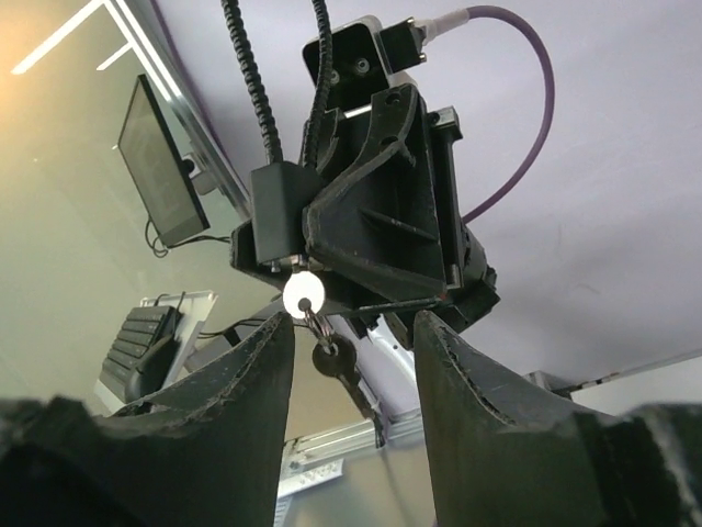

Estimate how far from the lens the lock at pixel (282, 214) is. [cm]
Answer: 14.1 cm
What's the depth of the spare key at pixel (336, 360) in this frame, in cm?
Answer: 15.0 cm
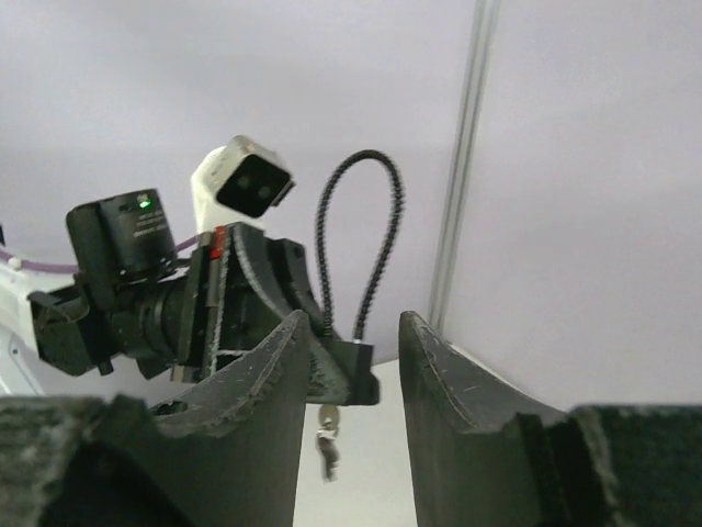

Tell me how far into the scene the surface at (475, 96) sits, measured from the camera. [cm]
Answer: 95.2 cm
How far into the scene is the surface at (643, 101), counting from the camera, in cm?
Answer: 70.2 cm
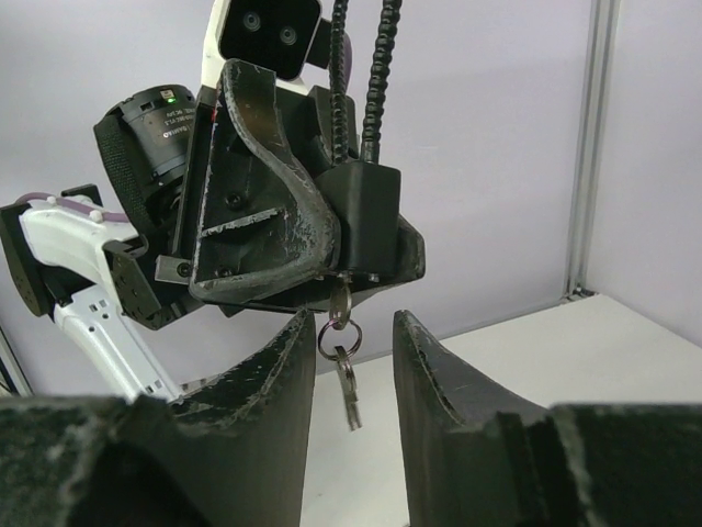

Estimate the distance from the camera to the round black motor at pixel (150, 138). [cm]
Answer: 26.0 cm
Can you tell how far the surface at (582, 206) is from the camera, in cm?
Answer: 91.6 cm
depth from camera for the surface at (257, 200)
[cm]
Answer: 17.7 cm
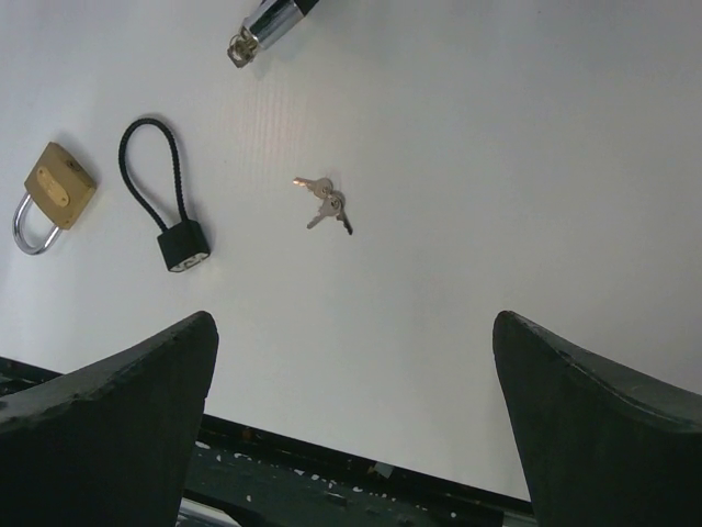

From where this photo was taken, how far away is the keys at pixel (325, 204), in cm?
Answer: 34.4 cm
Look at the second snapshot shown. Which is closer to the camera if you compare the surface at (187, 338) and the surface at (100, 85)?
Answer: The surface at (187, 338)
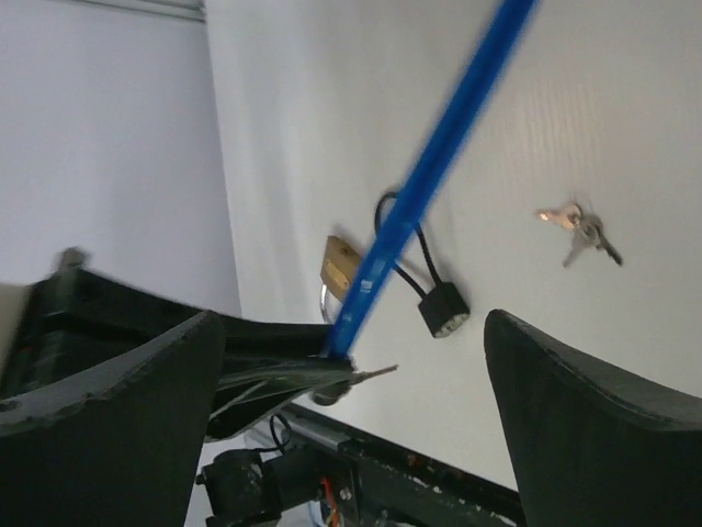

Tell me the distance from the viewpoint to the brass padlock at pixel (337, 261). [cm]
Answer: 48.4 cm
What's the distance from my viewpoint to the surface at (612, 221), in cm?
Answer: 25.7 cm
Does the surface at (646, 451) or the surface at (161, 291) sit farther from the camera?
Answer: The surface at (161, 291)
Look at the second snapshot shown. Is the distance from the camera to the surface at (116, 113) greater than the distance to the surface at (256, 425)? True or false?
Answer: True
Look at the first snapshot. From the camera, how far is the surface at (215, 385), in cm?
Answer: 8.7 cm
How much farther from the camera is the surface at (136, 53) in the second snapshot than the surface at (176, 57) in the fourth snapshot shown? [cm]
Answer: 24.6 cm
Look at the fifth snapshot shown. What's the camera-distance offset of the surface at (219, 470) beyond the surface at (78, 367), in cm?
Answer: 35.4 cm
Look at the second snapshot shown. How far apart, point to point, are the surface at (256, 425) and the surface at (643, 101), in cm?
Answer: 82.2 cm
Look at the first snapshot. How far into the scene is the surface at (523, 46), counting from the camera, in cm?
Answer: 61.1 cm
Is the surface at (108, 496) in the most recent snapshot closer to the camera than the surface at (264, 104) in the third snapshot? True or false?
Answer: True
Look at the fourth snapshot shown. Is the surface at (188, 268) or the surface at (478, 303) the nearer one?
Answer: The surface at (478, 303)
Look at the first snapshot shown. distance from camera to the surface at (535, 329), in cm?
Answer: 76.4 cm
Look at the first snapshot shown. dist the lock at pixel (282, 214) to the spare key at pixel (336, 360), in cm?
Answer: 4.9 cm
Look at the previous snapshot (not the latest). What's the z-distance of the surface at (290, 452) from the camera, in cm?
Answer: 35.4 cm
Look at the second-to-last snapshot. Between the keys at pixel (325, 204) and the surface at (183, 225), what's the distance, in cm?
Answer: 11.7 cm
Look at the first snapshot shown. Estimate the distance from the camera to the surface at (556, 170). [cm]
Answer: 66.2 cm
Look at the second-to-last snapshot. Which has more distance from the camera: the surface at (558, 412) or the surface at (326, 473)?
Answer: The surface at (326, 473)
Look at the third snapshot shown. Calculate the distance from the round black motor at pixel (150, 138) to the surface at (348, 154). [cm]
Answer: 13.5 cm
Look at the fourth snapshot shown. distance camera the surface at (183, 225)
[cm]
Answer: 37.2 cm
